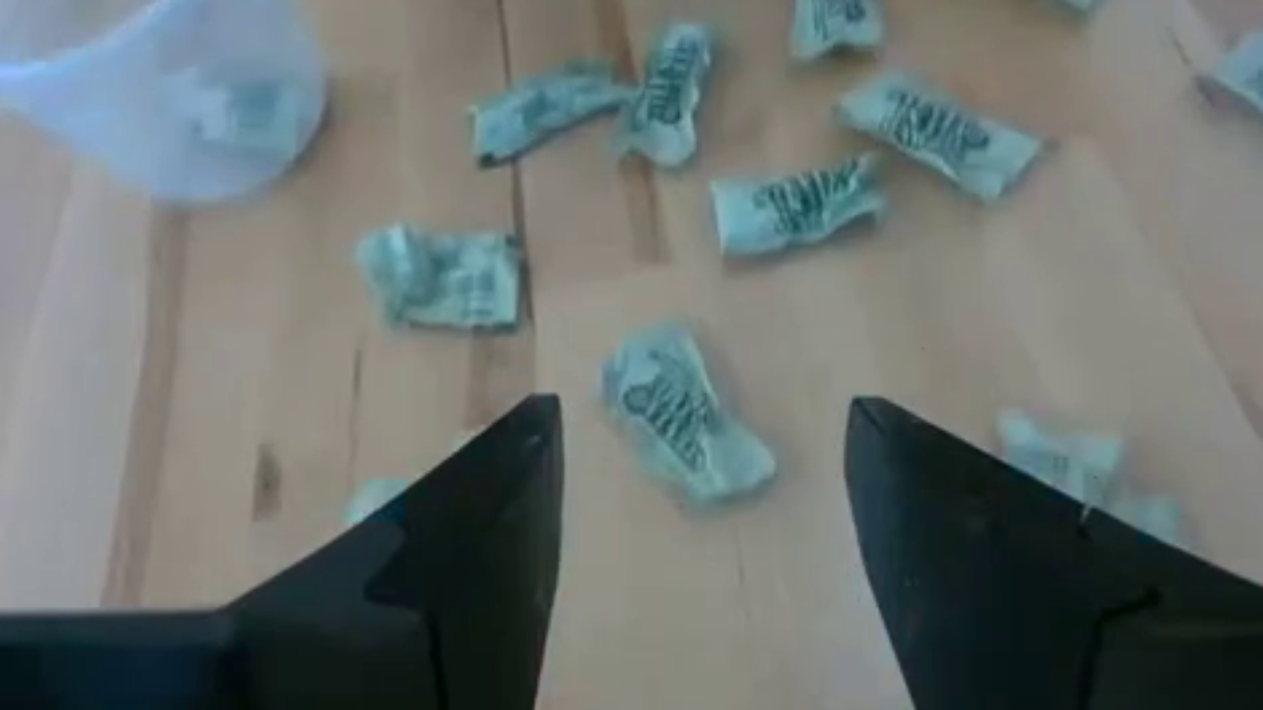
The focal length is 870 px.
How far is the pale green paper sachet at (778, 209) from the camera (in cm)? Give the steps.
Actual size ≈ 4.7 cm
Opposite edges: (715, 221), (876, 193)
Size in the image = √((876 − 715)² + (221 − 193)²) = 163 px
Depth = focal length × actual size ÷ size in the image = 870 × 4.7 ÷ 163 = 25.1 cm
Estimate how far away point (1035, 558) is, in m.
0.07
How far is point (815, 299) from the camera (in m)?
0.24
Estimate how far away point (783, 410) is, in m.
0.23
